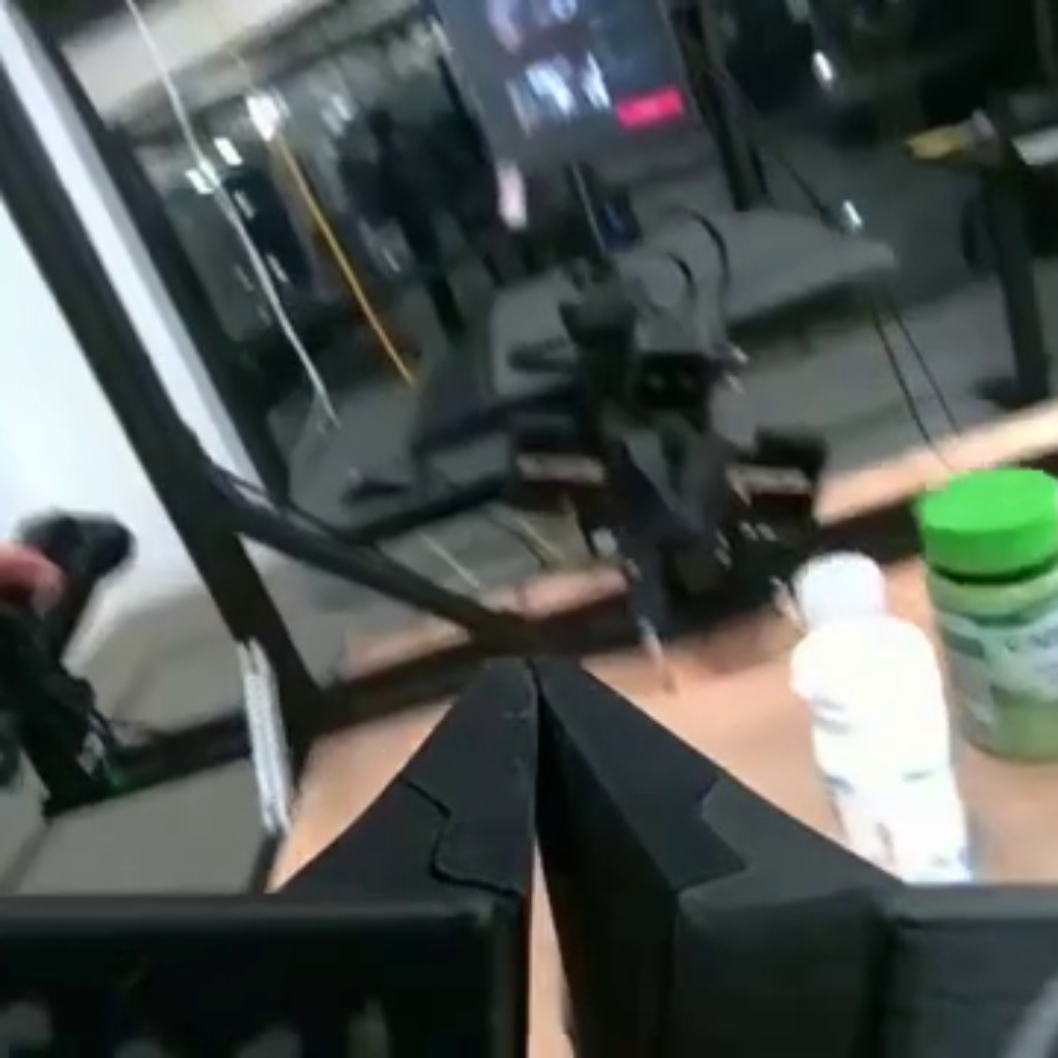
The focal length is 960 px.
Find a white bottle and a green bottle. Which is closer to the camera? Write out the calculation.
White bottle: pixel (865, 674), depth ≈ 27.9 cm
Green bottle: pixel (1009, 589), depth ≈ 30.8 cm
Compare the depths: 27.9 < 30.8
Closer to the camera: white bottle
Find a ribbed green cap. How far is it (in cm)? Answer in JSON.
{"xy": [991, 518], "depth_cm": 30.6}
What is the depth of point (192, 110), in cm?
339.4
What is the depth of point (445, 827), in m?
0.065
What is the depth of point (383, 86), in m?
3.291
